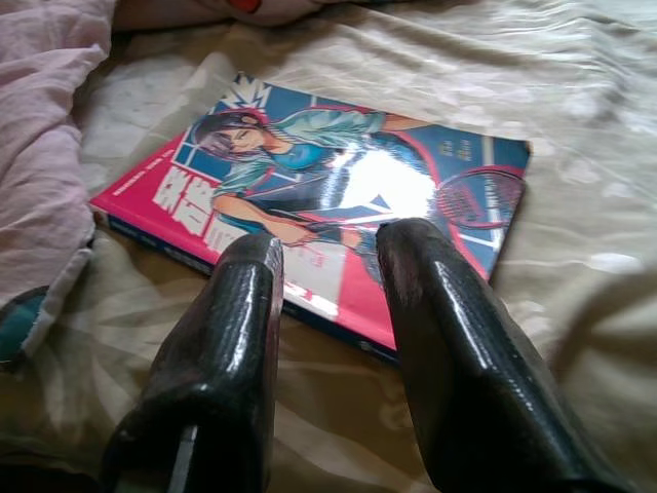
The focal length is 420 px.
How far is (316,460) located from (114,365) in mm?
99

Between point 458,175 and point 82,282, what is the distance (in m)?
0.195

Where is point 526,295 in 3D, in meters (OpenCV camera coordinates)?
(0.084, 0.022, 0.171)

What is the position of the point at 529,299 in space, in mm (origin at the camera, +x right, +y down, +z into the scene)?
(85, 24, 170)

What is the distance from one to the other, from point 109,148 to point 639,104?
1.095 ft

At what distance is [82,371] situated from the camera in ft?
0.605

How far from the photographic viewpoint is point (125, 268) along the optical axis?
0.198m

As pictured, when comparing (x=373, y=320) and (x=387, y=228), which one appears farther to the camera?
(x=373, y=320)

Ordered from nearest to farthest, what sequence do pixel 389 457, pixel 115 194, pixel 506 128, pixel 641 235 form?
pixel 389 457 → pixel 641 235 → pixel 115 194 → pixel 506 128

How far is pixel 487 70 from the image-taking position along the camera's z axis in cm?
29.3

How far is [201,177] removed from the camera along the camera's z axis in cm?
22.4

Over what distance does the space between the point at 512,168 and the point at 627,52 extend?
0.177 m

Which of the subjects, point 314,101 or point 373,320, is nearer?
point 373,320

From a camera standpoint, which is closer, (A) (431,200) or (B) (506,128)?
(A) (431,200)

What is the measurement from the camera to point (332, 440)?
163 mm

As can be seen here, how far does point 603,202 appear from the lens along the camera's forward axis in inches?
8.09

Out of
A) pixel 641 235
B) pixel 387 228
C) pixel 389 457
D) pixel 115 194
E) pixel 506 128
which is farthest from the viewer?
pixel 506 128

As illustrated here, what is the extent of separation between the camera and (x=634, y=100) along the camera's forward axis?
0.850 feet

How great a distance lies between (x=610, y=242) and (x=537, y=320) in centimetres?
6.1

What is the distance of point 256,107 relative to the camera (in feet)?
0.870

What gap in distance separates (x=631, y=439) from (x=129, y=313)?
0.687ft

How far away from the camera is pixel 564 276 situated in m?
0.175

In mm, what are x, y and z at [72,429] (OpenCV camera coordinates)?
(-116, 86, 186)
